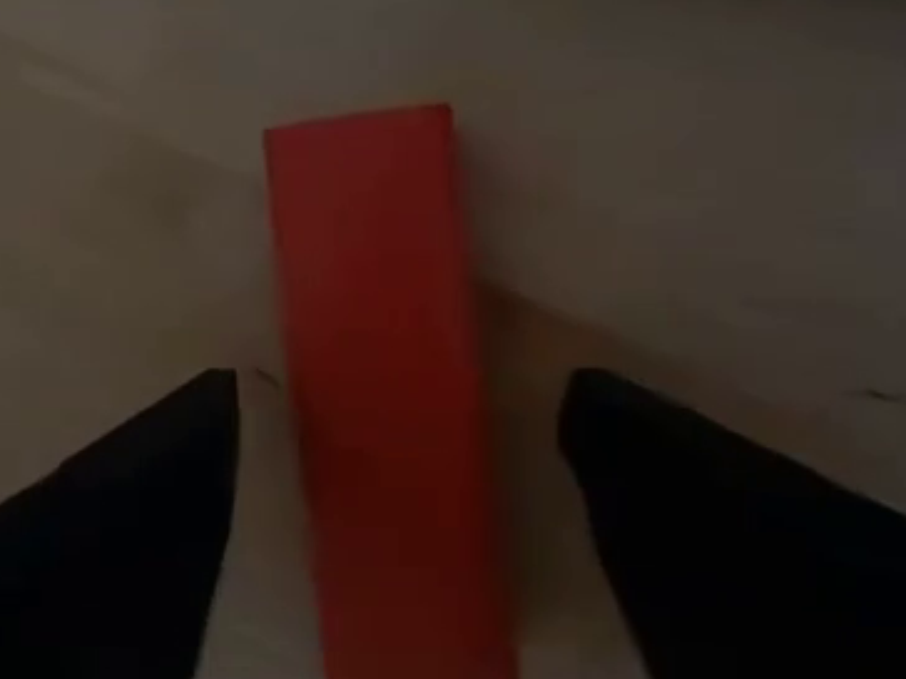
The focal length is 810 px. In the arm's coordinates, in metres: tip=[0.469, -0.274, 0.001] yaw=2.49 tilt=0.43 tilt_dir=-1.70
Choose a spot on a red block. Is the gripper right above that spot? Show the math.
Red block: at (377, 381)
Where the gripper would land: (418, 406)
Gap right in the image ≈ -0.001 m
Gap up in the image ≈ 0.006 m
Image right, in the arm's axes = (cos(yaw), sin(yaw)) = (cos(2.49), sin(2.49)) = (-0.795, 0.606)
Image up, in the arm's axes = (-sin(yaw), cos(yaw)) = (-0.606, -0.795)
Move = gap right × image right + gap up × image up = -0.001 × (-0.795, 0.606) + 0.006 × (-0.606, -0.795) = (-0.003, -0.005) m
Goal = tip + move = (0.469, -0.274) + (-0.003, -0.005) = (0.466, -0.279) m
Length of the move = √((-0.003)² + (-0.005)²) = 0.006 m
Lined up (within 0.02 m)? 0.006 < 0.02, so yes
